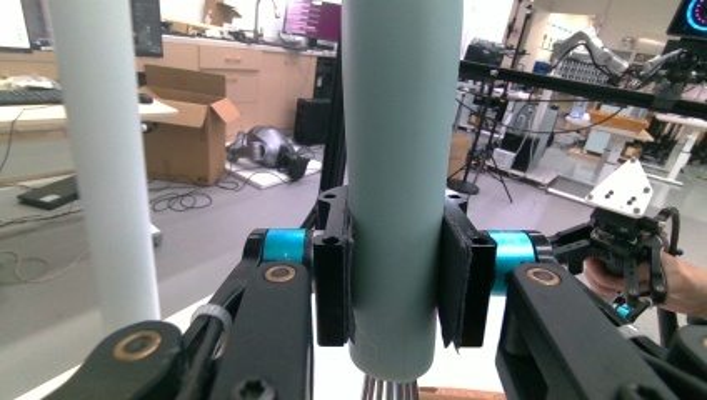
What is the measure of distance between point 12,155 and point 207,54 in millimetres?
1526

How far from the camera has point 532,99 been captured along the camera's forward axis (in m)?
3.509

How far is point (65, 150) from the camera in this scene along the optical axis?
158.8 cm

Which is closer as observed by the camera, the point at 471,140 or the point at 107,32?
the point at 107,32

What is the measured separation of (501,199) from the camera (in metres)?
3.033

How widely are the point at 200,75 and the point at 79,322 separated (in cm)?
166.3

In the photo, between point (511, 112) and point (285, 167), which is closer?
point (285, 167)

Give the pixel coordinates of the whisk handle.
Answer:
(404, 167)

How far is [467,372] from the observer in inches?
18.86

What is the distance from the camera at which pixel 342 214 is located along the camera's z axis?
90 millimetres

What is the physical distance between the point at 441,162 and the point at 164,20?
3.238 metres

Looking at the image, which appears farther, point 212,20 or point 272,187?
point 212,20

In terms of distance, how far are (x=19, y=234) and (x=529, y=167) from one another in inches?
152.81

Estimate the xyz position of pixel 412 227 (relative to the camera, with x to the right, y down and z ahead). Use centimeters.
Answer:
(1.4, 0.7, 8.4)

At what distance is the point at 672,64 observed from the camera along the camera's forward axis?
89.6 cm

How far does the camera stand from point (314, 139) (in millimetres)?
3542

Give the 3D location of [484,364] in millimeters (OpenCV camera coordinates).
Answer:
(180, 228, 497)

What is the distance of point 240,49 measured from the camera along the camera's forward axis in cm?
286.4
